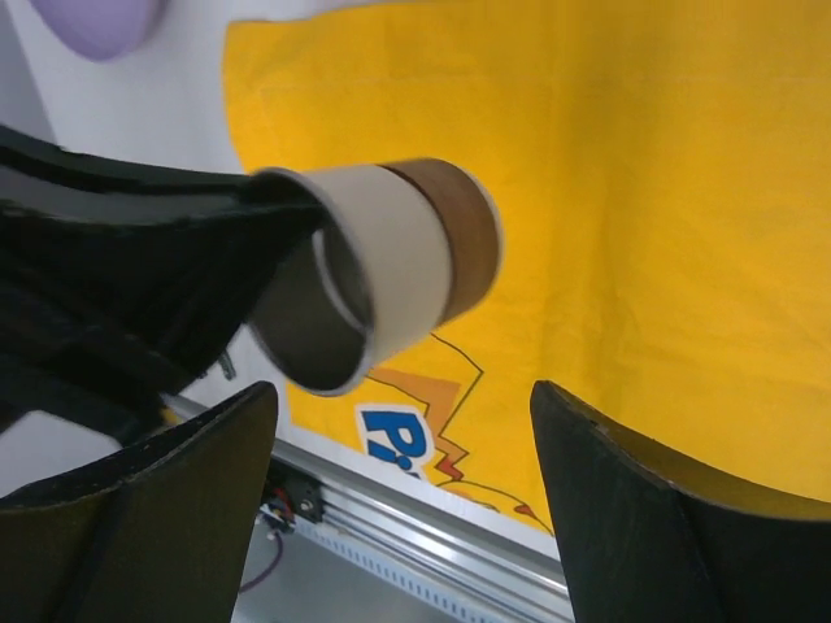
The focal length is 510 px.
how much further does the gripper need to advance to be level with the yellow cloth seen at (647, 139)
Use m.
The yellow cloth seen at (647, 139): 0.159 m.
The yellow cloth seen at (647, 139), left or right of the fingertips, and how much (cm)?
12.5 cm to the right, roughly.
